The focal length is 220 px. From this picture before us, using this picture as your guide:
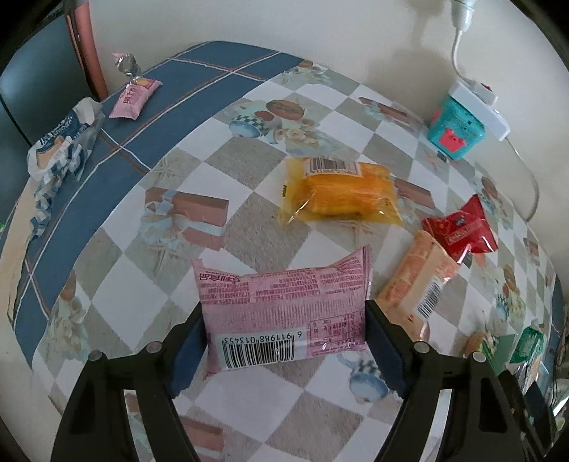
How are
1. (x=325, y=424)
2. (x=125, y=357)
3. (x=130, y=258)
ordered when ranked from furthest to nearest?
1. (x=130, y=258)
2. (x=325, y=424)
3. (x=125, y=357)

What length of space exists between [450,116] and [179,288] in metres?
0.405

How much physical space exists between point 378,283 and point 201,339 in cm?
15.6

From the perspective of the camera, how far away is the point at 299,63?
337mm

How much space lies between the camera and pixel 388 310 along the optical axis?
14.8 centimetres

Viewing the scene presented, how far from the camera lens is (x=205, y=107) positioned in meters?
0.255

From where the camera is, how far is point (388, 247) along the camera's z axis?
200 millimetres

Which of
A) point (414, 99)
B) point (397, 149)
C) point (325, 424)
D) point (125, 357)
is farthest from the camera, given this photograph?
point (414, 99)

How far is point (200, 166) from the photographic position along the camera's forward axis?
0.697 ft

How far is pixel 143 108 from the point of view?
0.824 feet

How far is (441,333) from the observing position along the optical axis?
16.9 cm

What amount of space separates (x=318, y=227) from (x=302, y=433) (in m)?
0.183

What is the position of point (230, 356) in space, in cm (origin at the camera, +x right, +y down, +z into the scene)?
(-2.5, 5.7, 8.8)

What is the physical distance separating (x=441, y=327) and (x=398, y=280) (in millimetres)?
92

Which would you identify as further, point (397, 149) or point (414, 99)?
point (414, 99)

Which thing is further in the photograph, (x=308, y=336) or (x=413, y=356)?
(x=308, y=336)

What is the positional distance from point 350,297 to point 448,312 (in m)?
0.175

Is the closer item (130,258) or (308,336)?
(308,336)

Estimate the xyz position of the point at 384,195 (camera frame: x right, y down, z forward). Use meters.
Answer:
(0.085, -0.031, 0.176)

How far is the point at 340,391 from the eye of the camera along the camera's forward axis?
0.468 ft

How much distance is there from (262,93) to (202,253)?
0.797 ft

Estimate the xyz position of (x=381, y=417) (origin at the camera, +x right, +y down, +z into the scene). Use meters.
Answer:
(0.087, 0.165, 0.132)

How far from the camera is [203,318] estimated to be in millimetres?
91
